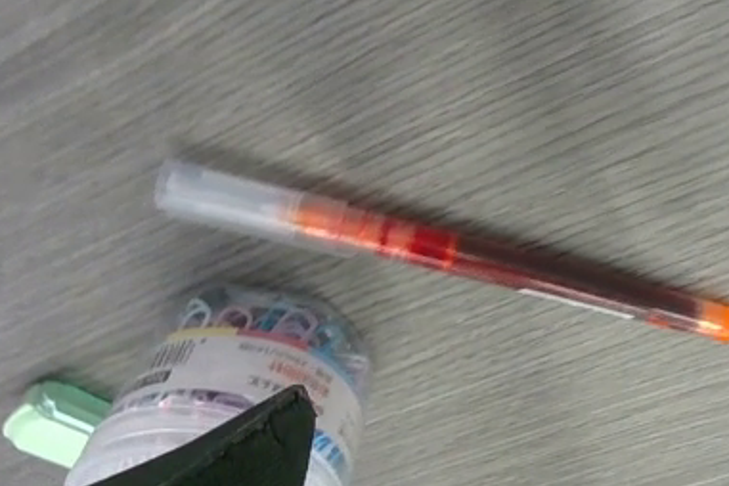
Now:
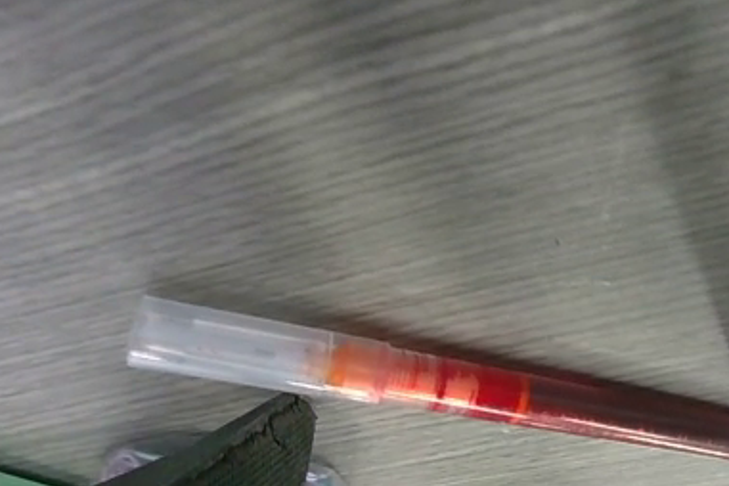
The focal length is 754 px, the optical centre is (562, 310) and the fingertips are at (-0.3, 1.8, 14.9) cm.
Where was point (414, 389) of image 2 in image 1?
[361, 237]
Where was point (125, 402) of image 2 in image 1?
[163, 299]
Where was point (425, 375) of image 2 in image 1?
[370, 227]
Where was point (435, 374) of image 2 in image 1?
[378, 226]
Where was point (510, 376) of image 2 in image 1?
[441, 233]
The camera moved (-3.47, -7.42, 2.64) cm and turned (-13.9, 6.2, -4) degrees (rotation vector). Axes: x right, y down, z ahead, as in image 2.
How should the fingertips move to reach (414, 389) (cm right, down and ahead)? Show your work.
In image 1: (361, 237)
Lens distortion: small
Without the rotation = (361, 237) rotated by (13.9, -6.2, 4) degrees = (268, 19)
Shift in y = 19 - 389 = -370 px
Pixels from centre = 19 - 310 = -291 px
Depth = (focal length * move down - pixels from centre * move ahead) / shift = (754 * (-7.42) - (-291) * 2.64) / (-370) = (-5594.68 - (-768.24)) / (-370) = -4826.44 / (-370) = 13.0 cm
Right of the camera = (x - centre x) * depth / focal length = (414 - 562) * 13.0 / 754 = -2.6 cm
Down from the camera = (y - centre y) * depth / focal length = (389 - 310) * 13.0 / 754 = 1.4 cm
Offset = (right, down, depth) - fingertips = (-2.6, 1.4, 13.0) - (-0.3, 1.8, 14.9) = (-2.3, -0.4, -1.9) cm
Between the fingers? maybe
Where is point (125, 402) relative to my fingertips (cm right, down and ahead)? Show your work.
In image 1: (163, 299)
Lens distortion: small
Without the rotation = (163, 299) rotated by (13.9, -6.2, 4) degrees = (41, 70)
Shift in y = 70 - 402 = -332 px
Pixels from centre = 70 - 310 = -240 px
Depth = (focal length * move down - pixels from centre * move ahead) / shift = (754 * (-7.42) - (-240) * 2.64) / (-332) = (-5594.68 - (-633.6)) / (-332) = -4961.08 / (-332) = 14.9 cm
Right of the camera = (x - centre x) * depth / focal length = (125 - 562) * 14.9 / 754 = -8.6 cm
Down from the camera = (y - centre y) * depth / focal length = (402 - 310) * 14.9 / 754 = 1.8 cm
Offset = (right, down, depth) - fingertips = (-8.6, 1.8, 14.9) - (-0.3, 1.8, 14.9) = (-8.3, 0.0, 0.0) cm
Between the fingers? no
